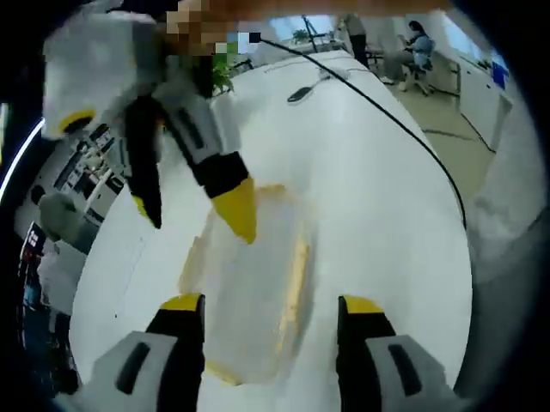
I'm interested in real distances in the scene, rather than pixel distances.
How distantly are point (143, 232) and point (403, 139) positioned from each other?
1.958ft

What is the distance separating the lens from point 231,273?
0.736 feet

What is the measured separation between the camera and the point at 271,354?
149mm

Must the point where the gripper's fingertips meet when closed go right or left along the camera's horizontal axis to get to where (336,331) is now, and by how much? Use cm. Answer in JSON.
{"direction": "right", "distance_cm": 6.5}

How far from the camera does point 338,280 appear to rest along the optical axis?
0.570 feet

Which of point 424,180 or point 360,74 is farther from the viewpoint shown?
point 360,74

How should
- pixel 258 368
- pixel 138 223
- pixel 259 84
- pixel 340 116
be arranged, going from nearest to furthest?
1. pixel 258 368
2. pixel 340 116
3. pixel 138 223
4. pixel 259 84

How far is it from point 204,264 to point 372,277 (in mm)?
223

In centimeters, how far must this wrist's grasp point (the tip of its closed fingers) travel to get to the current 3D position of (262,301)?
8.3

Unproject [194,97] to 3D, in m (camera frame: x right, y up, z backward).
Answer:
(-0.044, 0.065, -0.080)

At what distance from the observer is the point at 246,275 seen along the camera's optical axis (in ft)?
0.706

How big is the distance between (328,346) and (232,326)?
112mm

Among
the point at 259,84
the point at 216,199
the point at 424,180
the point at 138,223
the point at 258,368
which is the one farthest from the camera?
the point at 259,84

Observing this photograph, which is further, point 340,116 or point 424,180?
point 340,116

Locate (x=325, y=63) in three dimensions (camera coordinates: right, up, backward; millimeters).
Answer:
(271, 775, -671)

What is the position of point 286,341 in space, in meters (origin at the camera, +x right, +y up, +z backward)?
(0.014, -0.133, -0.154)

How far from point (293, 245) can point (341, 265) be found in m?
0.064

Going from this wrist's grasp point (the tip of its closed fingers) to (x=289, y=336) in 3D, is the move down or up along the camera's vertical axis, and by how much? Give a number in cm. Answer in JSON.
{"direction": "down", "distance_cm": 7.7}

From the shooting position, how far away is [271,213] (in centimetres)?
25.6

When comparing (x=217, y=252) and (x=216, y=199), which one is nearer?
(x=216, y=199)

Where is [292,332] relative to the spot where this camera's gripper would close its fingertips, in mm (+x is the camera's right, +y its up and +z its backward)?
(23, -74, -33)

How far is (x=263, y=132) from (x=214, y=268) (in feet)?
1.046

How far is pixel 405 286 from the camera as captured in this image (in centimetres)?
13.9

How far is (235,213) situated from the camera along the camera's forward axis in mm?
120

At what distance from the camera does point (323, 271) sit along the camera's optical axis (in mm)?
185

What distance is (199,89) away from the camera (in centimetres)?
8.2

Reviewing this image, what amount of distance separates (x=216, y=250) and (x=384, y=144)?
32.0cm
